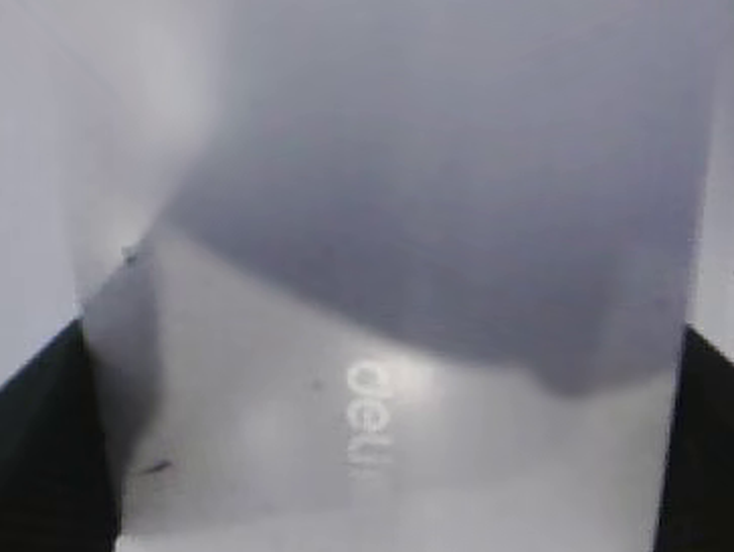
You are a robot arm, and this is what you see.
distance camera to the white eraser @ (389, 126) (cm): 9.1
lens-to-spot at pixel (530, 413) distance (cm): 10.6
camera range to the spot at pixel (648, 379) (cm): 10.5
depth to the spot at pixel (492, 397) (cm): 10.5
measured depth of the spot at pixel (690, 415) (cm): 9.6
lens-to-spot at pixel (542, 130) distance (cm): 9.1
the spot at pixel (100, 27) depth from viewpoint (cm): 8.9
